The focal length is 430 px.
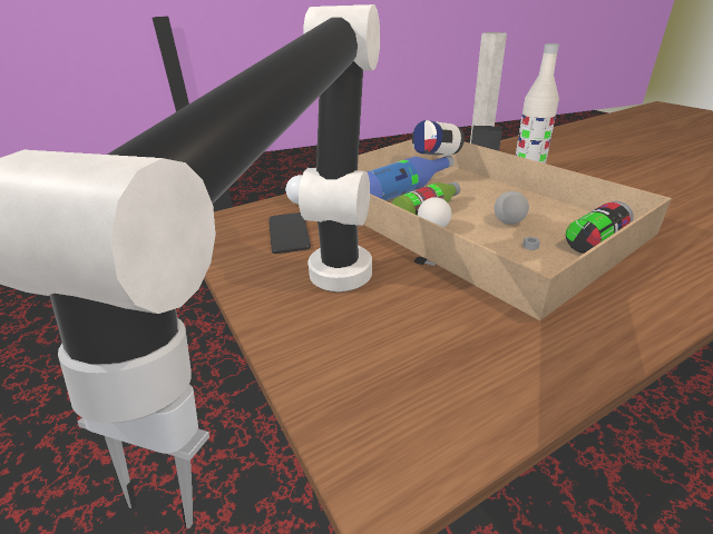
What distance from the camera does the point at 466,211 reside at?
94.6 cm

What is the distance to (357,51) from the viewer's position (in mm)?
600

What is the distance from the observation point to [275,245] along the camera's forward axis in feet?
2.77

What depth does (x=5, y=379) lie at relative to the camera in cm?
183.6

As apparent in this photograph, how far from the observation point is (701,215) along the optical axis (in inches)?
35.41

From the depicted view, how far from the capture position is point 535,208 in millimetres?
948

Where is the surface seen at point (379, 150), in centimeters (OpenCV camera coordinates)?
(5.8, -29.6, 110.1)

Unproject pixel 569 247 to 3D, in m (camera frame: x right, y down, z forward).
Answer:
(0.397, -0.036, 0.806)

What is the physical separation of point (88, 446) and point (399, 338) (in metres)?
1.48

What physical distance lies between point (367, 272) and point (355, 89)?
0.930 ft

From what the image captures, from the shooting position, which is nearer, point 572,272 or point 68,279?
point 68,279

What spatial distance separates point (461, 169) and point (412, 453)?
86.2 cm

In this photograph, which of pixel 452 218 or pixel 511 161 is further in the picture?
pixel 511 161

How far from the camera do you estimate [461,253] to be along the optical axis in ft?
2.36

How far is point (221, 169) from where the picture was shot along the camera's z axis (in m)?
0.30

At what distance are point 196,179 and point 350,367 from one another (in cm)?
38.3

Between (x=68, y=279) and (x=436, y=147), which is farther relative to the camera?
(x=436, y=147)
